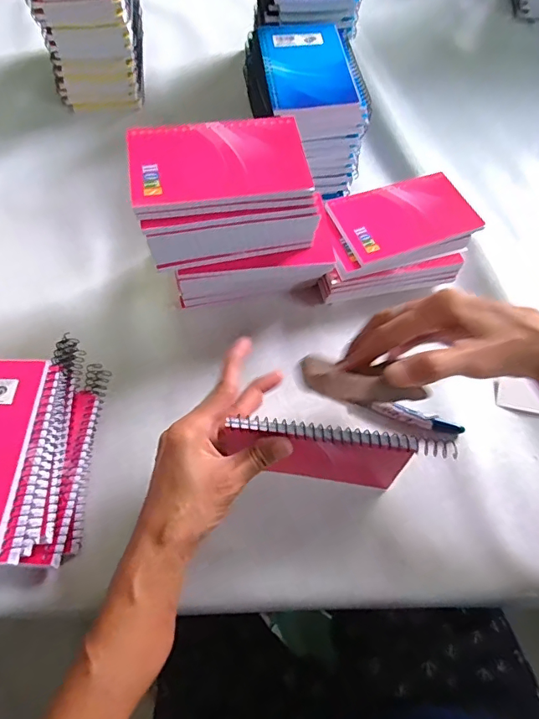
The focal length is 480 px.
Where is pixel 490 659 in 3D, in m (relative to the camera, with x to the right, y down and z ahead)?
(0.222, 0.300, 0.482)

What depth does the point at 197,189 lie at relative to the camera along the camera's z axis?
1.162 ft

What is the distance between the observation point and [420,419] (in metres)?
0.41

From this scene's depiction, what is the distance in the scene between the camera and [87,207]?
51.8 centimetres

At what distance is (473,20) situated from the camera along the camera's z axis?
2.634ft

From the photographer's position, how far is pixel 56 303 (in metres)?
0.48

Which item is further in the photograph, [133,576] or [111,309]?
[111,309]

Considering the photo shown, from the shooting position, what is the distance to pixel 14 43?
0.67 m

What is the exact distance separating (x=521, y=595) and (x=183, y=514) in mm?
263

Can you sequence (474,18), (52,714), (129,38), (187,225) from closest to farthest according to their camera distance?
(52,714) → (187,225) → (129,38) → (474,18)

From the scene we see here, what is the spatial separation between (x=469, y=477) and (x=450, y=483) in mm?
19

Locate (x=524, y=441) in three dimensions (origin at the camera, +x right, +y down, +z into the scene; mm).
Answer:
(222, 71, 418)

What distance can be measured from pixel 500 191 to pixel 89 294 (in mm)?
473

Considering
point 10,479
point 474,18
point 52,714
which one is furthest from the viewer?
point 474,18

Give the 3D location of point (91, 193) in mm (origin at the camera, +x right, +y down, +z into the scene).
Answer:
(-194, -180, 523)

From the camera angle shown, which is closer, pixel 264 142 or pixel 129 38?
pixel 264 142

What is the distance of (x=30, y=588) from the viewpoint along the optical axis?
35.3 centimetres

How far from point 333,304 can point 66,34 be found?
0.42 meters

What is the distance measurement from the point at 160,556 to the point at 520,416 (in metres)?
0.33

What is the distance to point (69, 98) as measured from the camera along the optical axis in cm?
59.9

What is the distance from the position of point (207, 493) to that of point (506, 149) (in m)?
0.56

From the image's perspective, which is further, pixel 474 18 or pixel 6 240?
pixel 474 18

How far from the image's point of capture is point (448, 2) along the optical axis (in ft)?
2.67
